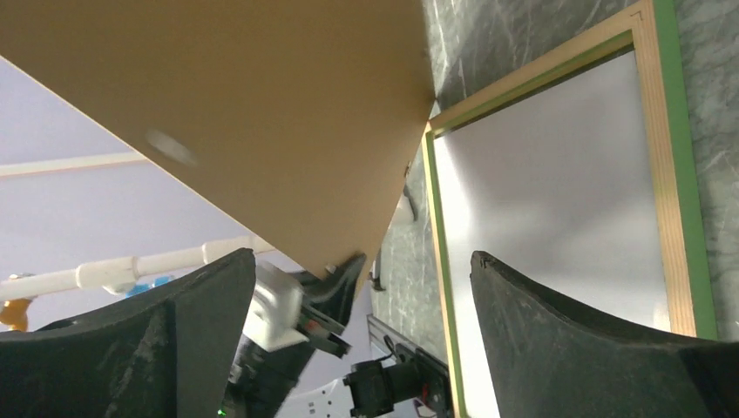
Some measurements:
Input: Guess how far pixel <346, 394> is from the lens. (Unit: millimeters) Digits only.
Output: 612
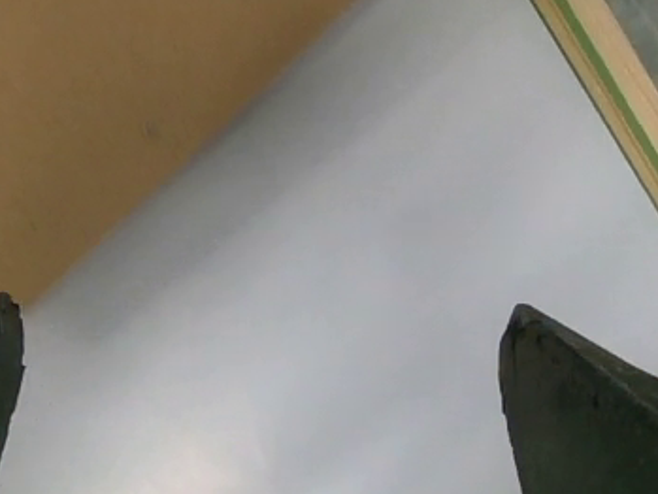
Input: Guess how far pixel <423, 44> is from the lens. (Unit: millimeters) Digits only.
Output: 340
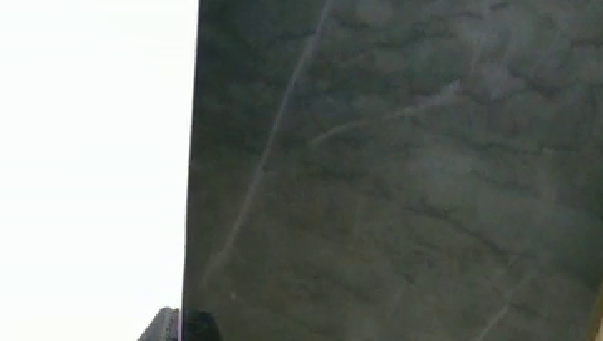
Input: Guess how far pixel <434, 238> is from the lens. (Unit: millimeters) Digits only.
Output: 175
